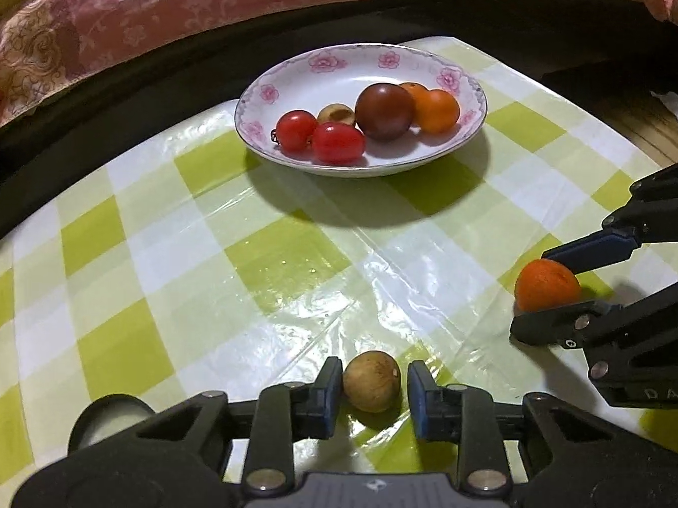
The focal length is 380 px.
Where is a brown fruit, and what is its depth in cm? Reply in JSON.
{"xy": [371, 381], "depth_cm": 14.0}
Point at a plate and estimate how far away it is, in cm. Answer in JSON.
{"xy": [292, 78], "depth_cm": 28.4}
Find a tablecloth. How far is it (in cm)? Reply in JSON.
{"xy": [182, 254], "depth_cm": 20.8}
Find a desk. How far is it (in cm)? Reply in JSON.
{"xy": [292, 274], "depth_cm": 20.2}
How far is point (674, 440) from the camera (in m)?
0.139
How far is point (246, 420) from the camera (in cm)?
9.7
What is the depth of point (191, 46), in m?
0.251
